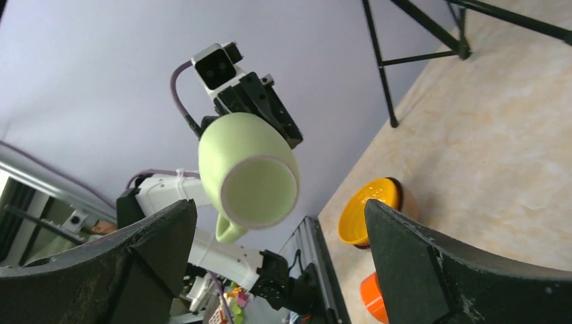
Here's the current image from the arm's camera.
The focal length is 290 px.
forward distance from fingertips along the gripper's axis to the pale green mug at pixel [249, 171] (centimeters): 4.0
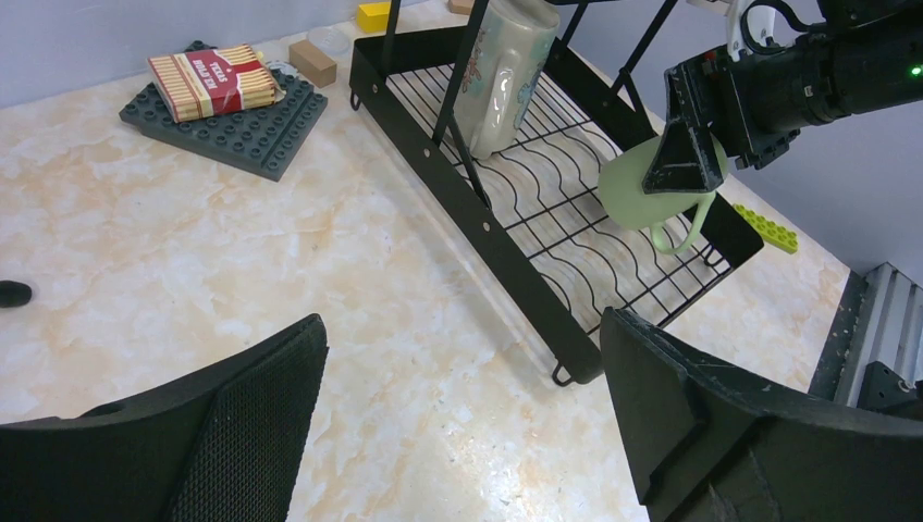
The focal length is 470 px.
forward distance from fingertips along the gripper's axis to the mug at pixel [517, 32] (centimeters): 33.6
